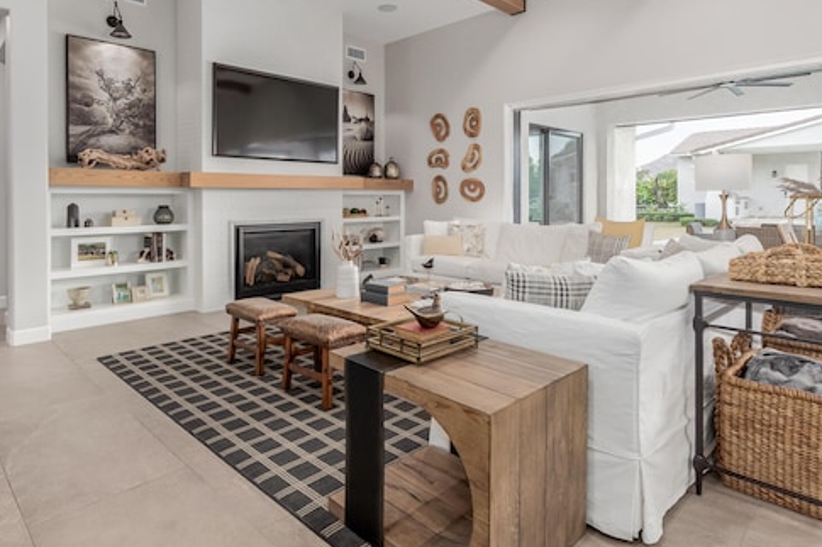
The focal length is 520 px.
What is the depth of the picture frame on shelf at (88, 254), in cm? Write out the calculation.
Edge pixels: (70, 250), (110, 250)
True span ≈ 36.2 cm
Span in pixels = 110 - 70 = 40 px
Distance = focal length * true span / span in pixels = 520 * 36.2 / 40 = 470.6 cm
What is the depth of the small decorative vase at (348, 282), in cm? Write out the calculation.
Edge pixels: (348, 260), (347, 299)
True span ≈ 27.6 cm
Span in pixels = sqrt((348 - 347)^2 + (299 - 260)^2) = 39 px
Distance = focal length * true span / span in pixels = 520 * 27.6 / 39 = 368.0 cm
